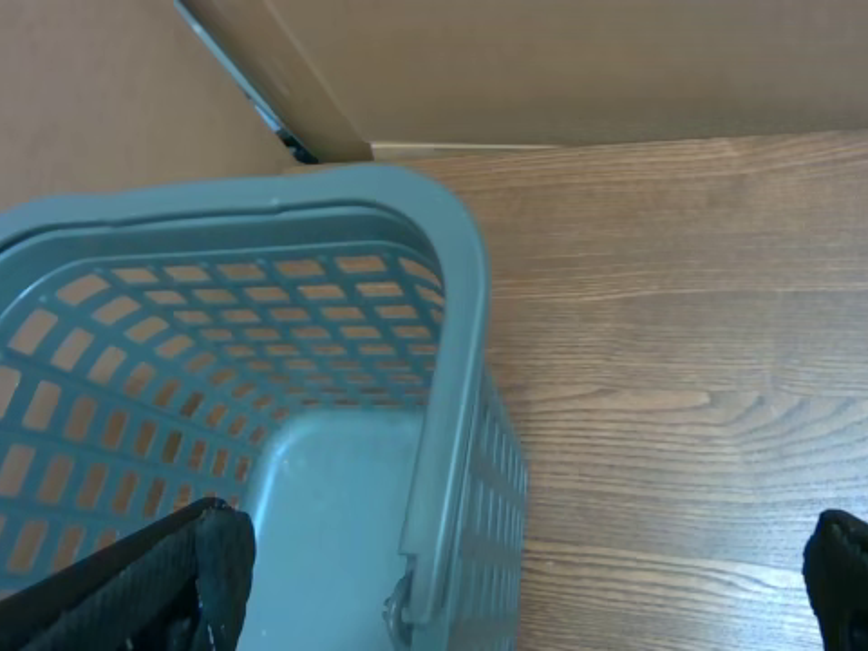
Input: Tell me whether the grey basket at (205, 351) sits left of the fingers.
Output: Yes
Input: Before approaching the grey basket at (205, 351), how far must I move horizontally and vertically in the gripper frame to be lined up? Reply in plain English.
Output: To center the grey basket at (205, 351) on the tool axis, the gripper moves 21.8 cm to the left and 12.0 cm down.
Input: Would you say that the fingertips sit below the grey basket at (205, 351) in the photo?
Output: Yes.
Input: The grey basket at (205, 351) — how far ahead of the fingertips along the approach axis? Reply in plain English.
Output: Measured along the approach axis, the fingertips are short of the grey basket at (205, 351) by 28.3 cm.
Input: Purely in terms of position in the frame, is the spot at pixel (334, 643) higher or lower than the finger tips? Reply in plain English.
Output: The spot at pixel (334, 643) is lower in the frame.
